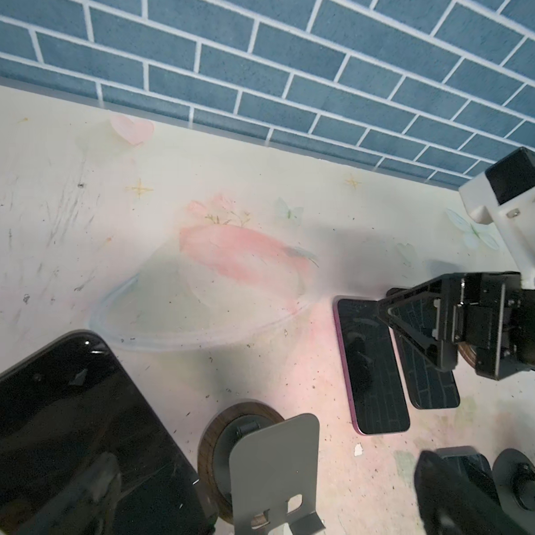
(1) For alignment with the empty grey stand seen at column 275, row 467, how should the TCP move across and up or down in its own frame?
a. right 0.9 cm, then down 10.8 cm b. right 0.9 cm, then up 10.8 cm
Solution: a. right 0.9 cm, then down 10.8 cm
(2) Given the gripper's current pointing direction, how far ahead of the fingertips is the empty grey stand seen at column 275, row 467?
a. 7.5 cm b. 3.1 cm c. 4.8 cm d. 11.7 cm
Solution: a. 7.5 cm
